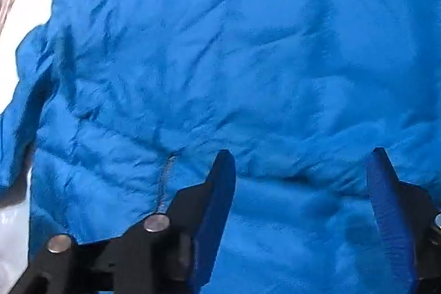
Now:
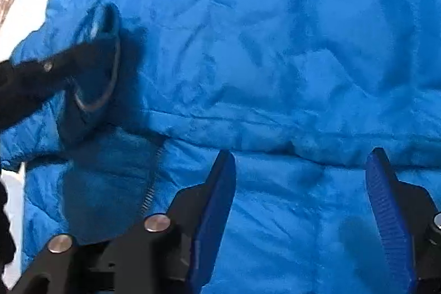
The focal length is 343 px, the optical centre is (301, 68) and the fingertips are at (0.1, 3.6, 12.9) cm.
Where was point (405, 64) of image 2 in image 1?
[429, 98]
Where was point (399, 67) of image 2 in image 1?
[423, 101]
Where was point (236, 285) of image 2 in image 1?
out of view
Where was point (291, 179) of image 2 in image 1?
[306, 209]
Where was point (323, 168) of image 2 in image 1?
[339, 198]
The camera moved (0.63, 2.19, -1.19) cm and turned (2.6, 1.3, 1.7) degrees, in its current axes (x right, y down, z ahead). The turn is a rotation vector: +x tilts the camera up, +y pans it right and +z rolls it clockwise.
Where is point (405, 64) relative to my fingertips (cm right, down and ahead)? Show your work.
Match in image 1: (429, 98)
Lens distortion: small
With the camera's turn undone = (429, 98) rotated by (-2.6, -1.3, -1.7) degrees = (422, 110)
Parallax in y = 110 - 64 = 46 px
Pixels from centre = 110 - 68 = 42 px
Depth = (focal length · move down - pixels from centre · move ahead) / parallax = (343 · 2.19 - 42 · (-1.19)) / 46 = (751.17 - (-49.98)) / 46 = 801.15 / 46 = 17.4 cm
Right of the camera = (x - centre x) · depth / focal length = (405 - 301) · 17.4 / 343 = 5.3 cm
Down from the camera = (y - centre y) · depth / focal length = (64 - 68) · 17.4 / 343 = -0.2 cm
Offset = (right, down, depth) - fingertips = (5.3, -0.2, 17.4) - (0.1, 3.6, 12.9) = (5.2, -3.8, 4.5) cm
Would the fingertips close on that exact spot? no
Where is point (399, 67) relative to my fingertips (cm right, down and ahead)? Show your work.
Match in image 1: (423, 101)
Lens distortion: small
With the camera's turn undone = (423, 101) rotated by (-2.6, -1.3, -1.7) degrees = (416, 113)
Parallax in y = 113 - 67 = 46 px
Pixels from centre = 113 - 68 = 45 px
Depth = (focal length · move down - pixels from centre · move ahead) / parallax = (343 · 2.19 - 45 · (-1.19)) / 46 = (751.17 - (-53.55)) / 46 = 804.72 / 46 = 17.5 cm
Right of the camera ≈ 5.2 cm
Down from the camera ≈ -0.1 cm
Offset = (right, down, depth) - fingertips = (5.2, -0.1, 17.5) - (0.1, 3.6, 12.9) = (5.1, -3.7, 4.6) cm
Would the fingertips close on that exact spot? no
